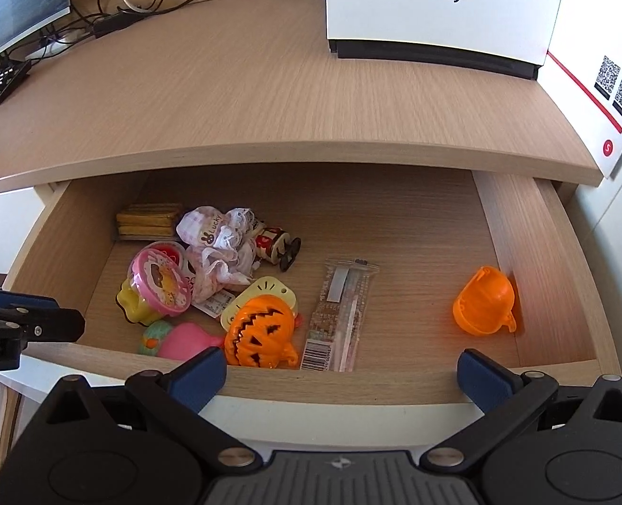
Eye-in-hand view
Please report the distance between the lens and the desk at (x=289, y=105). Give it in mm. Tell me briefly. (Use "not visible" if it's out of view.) Maybe 257 millimeters.
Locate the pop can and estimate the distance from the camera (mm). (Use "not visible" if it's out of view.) not visible
